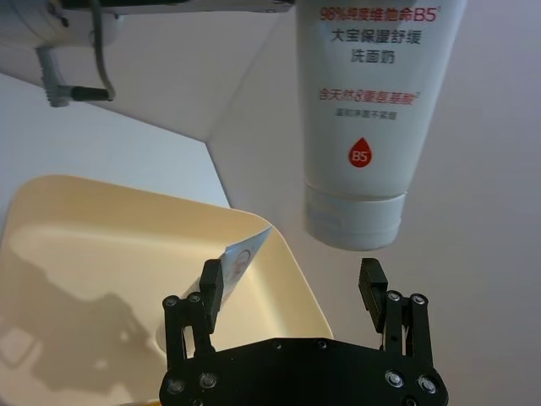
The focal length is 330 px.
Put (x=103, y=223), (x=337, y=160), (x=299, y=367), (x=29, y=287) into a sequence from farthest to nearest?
(x=103, y=223) → (x=29, y=287) → (x=337, y=160) → (x=299, y=367)

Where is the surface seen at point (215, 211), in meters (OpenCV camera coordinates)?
(-0.082, 0.012, 0.488)

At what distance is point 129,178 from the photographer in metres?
0.553

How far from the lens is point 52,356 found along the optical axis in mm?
303

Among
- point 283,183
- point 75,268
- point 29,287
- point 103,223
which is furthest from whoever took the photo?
point 283,183

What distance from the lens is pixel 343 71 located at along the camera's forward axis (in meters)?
0.122

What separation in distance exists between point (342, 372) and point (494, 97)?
33.7 centimetres

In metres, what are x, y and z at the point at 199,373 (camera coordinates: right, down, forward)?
(-0.024, 0.056, 0.109)

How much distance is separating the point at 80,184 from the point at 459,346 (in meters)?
0.430

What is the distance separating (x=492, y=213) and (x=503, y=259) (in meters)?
0.043

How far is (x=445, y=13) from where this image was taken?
11.0 cm

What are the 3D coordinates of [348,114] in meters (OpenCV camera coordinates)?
(0.029, -0.034, 0.128)

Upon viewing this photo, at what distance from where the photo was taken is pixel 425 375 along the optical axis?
10.7 centimetres

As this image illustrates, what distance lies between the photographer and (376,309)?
152 mm

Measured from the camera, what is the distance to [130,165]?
57.8 cm

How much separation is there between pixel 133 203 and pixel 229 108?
392 millimetres

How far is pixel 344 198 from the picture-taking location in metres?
0.143

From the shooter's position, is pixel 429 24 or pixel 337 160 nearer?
pixel 429 24

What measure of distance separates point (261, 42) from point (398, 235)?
49.3cm

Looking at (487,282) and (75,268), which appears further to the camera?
(75,268)

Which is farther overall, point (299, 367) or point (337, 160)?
point (337, 160)

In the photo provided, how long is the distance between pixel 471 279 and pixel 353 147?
257mm

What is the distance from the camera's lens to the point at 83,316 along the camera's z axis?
342mm
